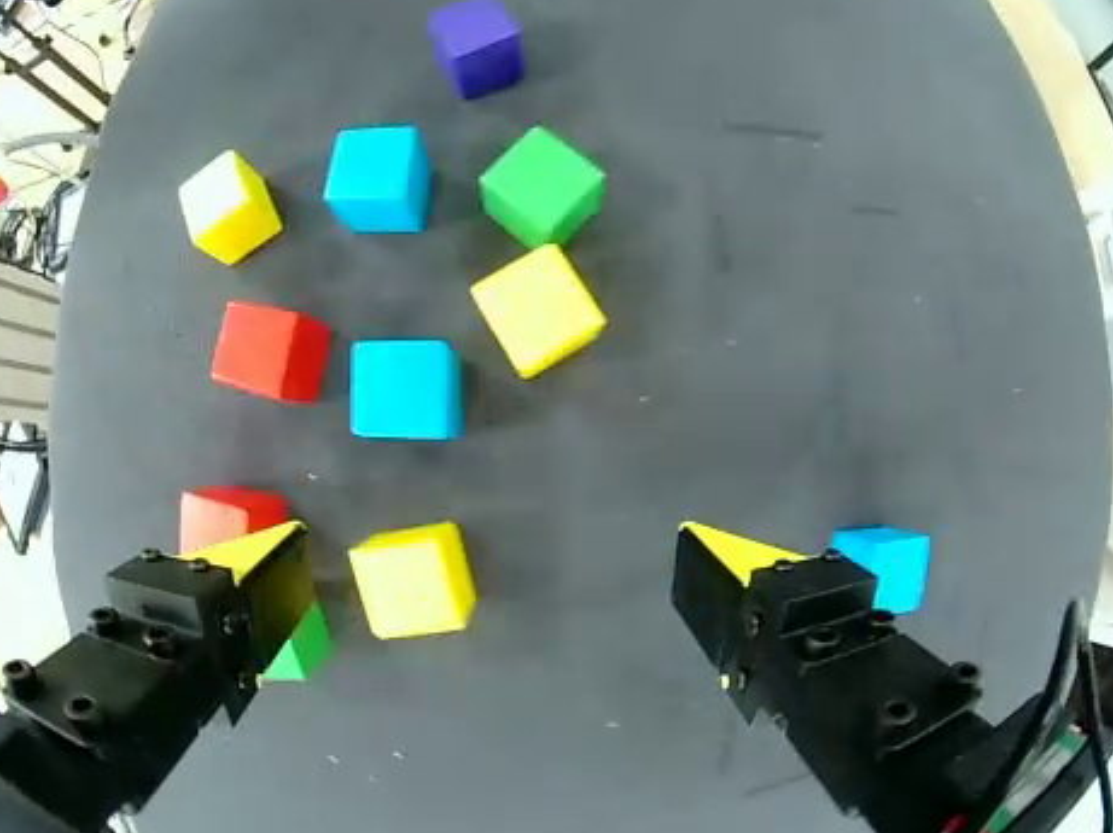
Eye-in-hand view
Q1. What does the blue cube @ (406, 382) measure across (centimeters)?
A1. 3.4 cm

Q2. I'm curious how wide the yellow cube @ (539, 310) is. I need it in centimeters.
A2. 3.1 cm

